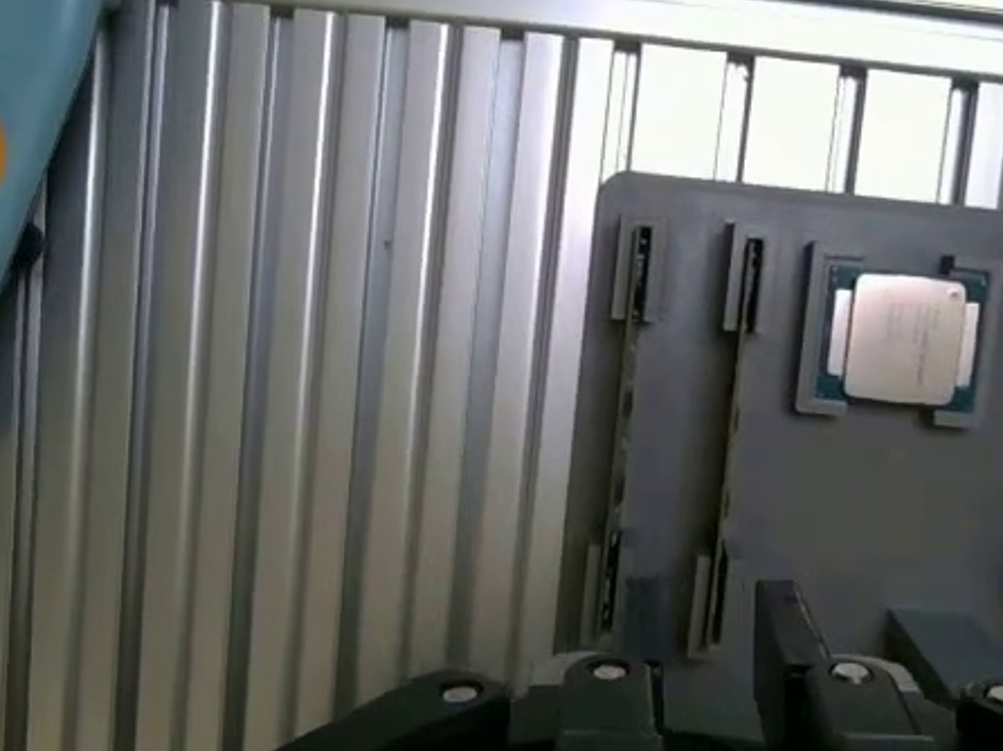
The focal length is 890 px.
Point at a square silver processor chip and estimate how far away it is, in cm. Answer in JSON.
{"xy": [909, 329], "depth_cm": 29.3}
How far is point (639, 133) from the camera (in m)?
0.309
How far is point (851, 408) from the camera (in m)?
0.308
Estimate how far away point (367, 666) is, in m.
0.321
